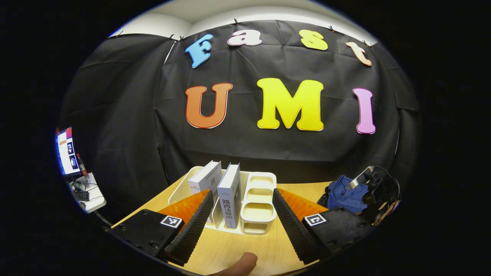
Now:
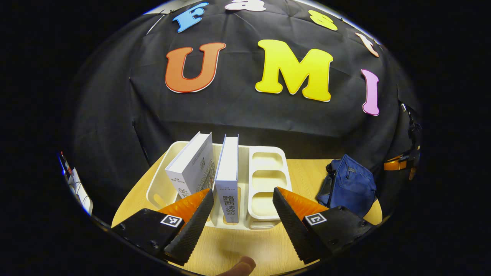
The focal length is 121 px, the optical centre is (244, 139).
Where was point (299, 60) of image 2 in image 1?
[292, 95]
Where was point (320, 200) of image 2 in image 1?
hidden
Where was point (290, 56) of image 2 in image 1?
[284, 92]
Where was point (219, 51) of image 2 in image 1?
[228, 92]
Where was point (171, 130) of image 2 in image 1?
[191, 159]
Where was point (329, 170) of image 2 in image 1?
[326, 191]
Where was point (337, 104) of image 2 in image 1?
[330, 131]
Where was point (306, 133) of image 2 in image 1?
[303, 160]
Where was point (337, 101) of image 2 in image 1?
[330, 127]
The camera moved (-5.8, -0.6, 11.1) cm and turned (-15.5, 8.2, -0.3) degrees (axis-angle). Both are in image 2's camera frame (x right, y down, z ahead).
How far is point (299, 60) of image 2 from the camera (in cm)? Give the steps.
In image 1: (292, 95)
Lens distortion: too large to triangulate
Depth by eye ≈ 34.1 cm
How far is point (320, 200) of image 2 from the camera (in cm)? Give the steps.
In image 1: hidden, so can't triangulate
Depth by eye ≈ 30.0 cm
